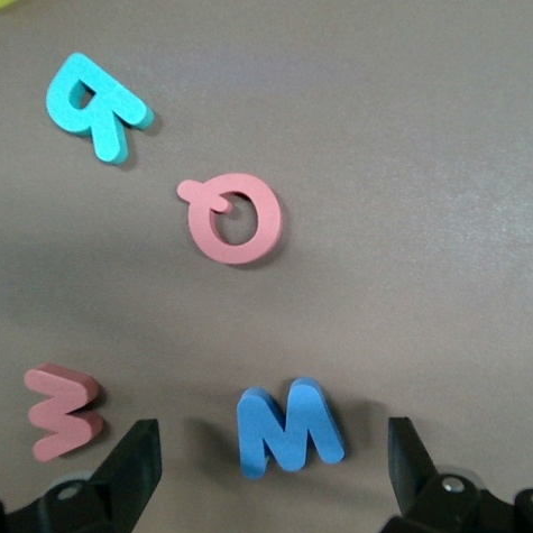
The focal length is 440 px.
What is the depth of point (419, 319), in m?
0.157
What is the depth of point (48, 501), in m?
0.103
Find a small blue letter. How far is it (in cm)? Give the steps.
Location: (112, 106)
Edge pixels: (55, 77), (123, 131)
Span in the image = √((123 - 55)² + (131 - 77)²) = 87 px
Physical span ≈ 2.9 cm
Depth = focal length × physical span / span in the image = 440 × 2.9 / 87 = 14.7 cm
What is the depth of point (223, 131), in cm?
15.7
